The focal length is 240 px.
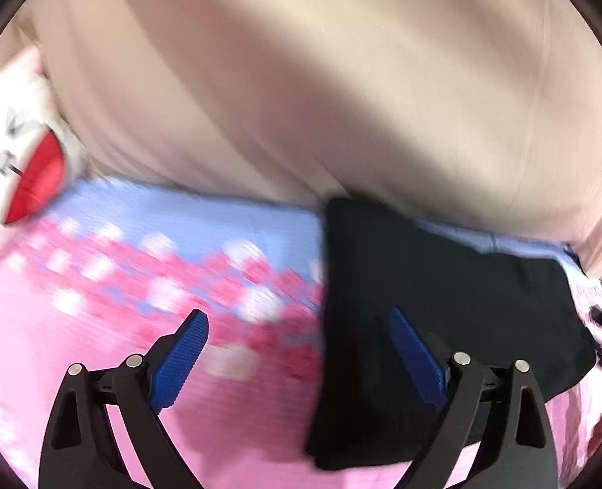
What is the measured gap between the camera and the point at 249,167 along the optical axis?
0.790 ft

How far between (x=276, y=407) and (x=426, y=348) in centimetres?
11.1

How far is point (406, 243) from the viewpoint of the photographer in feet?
0.652

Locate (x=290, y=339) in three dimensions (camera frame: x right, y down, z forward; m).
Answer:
(-0.007, 0.073, 0.175)

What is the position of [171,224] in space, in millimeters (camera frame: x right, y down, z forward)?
(-157, -24, 264)

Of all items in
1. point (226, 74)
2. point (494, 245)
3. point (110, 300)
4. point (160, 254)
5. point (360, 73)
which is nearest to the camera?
point (360, 73)

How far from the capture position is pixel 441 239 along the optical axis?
20.7 cm

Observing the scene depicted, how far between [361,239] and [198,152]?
0.188 meters

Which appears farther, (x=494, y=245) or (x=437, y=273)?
(x=494, y=245)

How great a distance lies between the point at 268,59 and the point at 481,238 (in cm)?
33.2

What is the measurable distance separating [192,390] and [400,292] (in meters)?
0.168

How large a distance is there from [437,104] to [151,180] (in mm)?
343

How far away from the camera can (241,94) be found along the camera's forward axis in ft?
0.545

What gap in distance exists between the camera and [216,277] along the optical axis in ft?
0.700

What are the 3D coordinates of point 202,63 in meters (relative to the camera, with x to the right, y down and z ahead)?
(-0.081, -0.148, 0.145)

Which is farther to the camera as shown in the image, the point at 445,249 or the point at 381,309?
the point at 445,249

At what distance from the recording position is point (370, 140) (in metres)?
0.169

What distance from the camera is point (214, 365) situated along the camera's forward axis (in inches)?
5.95

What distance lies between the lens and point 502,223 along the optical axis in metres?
0.199

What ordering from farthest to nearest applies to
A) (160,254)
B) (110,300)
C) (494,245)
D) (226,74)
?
(494,245) → (160,254) → (110,300) → (226,74)

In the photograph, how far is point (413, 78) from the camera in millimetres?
111

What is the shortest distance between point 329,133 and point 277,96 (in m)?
0.051

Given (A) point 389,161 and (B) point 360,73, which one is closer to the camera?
(B) point 360,73
